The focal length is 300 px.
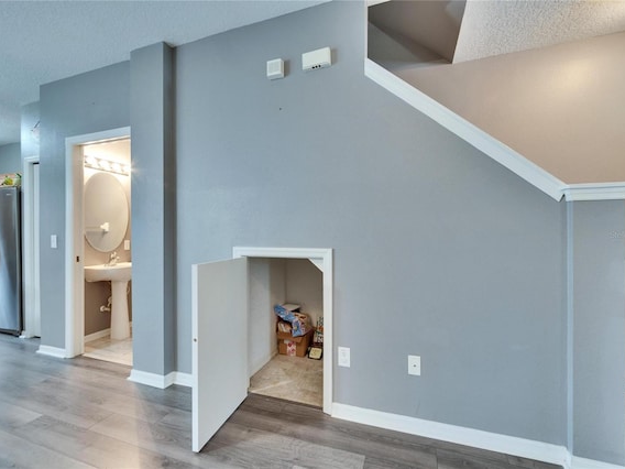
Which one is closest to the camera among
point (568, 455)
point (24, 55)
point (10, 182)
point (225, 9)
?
point (568, 455)

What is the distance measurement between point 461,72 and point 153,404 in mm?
3668

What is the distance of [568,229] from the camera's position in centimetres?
164

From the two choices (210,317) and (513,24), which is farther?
(513,24)

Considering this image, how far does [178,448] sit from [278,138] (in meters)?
2.04

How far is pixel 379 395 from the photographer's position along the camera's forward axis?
6.34ft

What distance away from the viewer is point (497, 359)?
175 centimetres

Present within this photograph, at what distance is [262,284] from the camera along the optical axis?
2.75m

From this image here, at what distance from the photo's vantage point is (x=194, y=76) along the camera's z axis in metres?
2.42

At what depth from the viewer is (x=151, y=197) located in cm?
242

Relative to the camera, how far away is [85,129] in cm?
284

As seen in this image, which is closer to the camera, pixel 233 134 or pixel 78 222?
pixel 233 134

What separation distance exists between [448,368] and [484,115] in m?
2.10

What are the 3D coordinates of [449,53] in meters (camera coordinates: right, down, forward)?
(1.21, -1.62, 2.76)

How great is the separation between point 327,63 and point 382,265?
4.55 ft

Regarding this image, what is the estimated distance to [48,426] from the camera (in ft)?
5.95

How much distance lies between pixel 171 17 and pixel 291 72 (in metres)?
0.95

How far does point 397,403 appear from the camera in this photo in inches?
74.7

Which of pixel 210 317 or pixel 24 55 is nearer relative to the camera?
pixel 210 317

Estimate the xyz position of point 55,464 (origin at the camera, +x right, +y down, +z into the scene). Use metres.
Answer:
(-1.36, 1.22, 1.52)

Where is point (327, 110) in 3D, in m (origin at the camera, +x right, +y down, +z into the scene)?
(0.09, -0.85, 2.06)

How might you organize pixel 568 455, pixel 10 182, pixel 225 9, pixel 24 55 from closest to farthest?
pixel 568 455, pixel 225 9, pixel 24 55, pixel 10 182

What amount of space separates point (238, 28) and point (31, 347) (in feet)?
12.8
